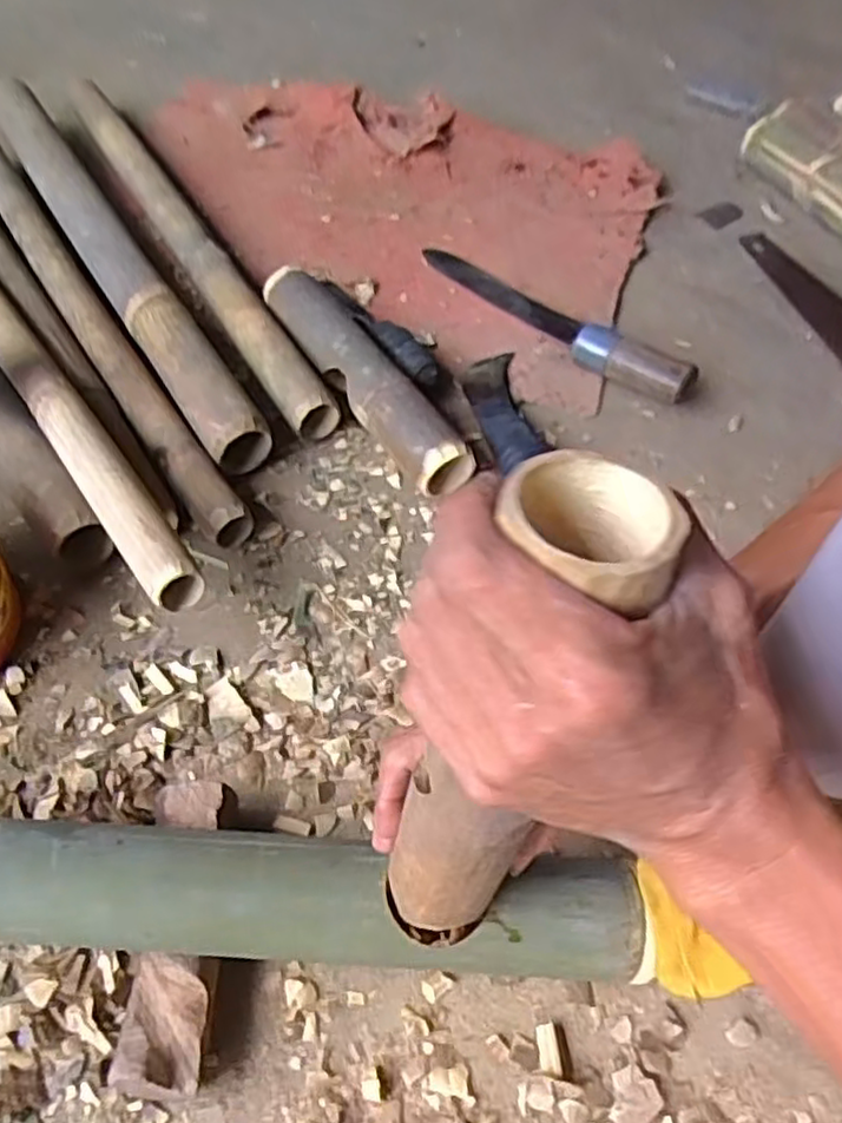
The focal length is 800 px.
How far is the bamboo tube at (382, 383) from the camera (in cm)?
71.2
